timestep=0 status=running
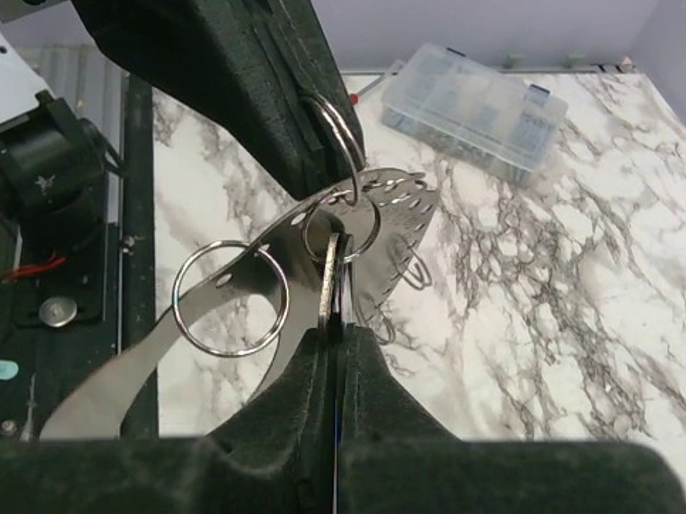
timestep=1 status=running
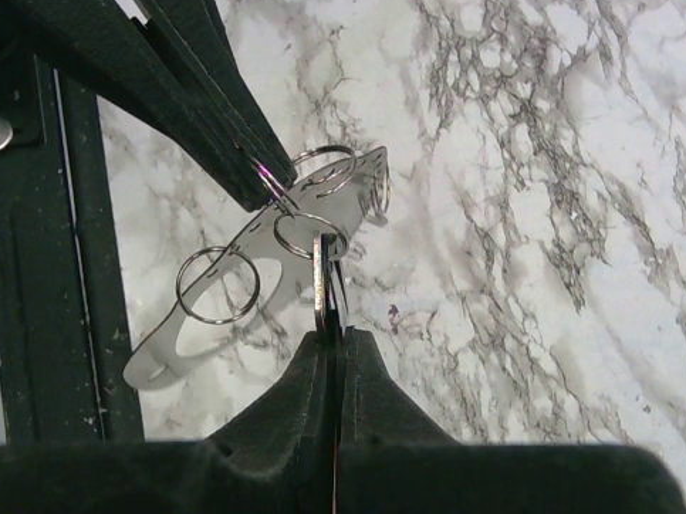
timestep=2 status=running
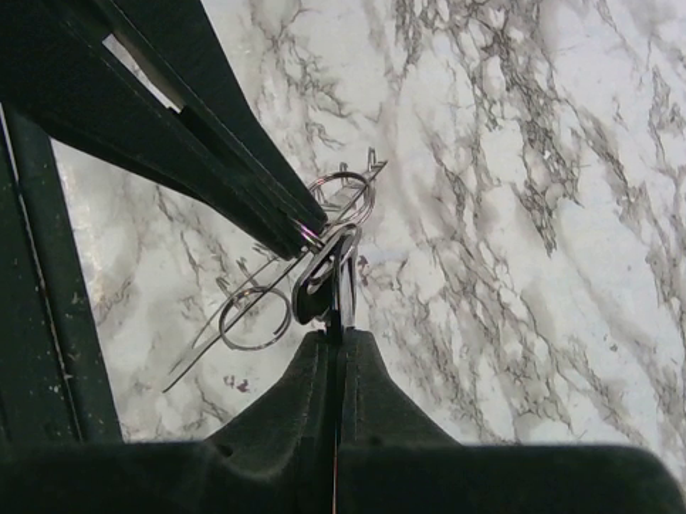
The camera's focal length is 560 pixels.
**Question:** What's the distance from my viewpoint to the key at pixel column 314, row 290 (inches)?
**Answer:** Approximately 5.3 inches.

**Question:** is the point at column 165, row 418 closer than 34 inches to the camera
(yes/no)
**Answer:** Yes.

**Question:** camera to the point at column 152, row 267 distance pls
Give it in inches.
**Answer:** Approximately 16.9 inches.

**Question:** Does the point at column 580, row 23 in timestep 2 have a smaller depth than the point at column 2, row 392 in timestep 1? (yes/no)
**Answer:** No.

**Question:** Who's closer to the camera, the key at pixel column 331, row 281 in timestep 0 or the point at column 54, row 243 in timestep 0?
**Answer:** The key at pixel column 331, row 281 in timestep 0.

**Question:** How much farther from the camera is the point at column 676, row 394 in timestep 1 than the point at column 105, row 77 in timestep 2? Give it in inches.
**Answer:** 14.9 inches.

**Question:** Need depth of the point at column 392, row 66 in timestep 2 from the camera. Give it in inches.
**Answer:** Approximately 18.7 inches.

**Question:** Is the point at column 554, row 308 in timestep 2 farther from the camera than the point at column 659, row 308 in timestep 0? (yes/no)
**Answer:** No.

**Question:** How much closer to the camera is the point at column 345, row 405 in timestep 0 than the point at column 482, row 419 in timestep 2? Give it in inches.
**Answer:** 14.7 inches.

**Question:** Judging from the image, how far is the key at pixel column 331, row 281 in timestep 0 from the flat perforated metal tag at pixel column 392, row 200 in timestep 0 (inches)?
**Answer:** Approximately 0.9 inches.

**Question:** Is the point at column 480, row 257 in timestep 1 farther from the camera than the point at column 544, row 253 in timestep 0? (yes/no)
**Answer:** No.

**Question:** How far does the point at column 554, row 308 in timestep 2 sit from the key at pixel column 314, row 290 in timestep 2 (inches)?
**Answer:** Approximately 15.8 inches.

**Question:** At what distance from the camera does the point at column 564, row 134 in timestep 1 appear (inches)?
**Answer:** Approximately 20.8 inches.

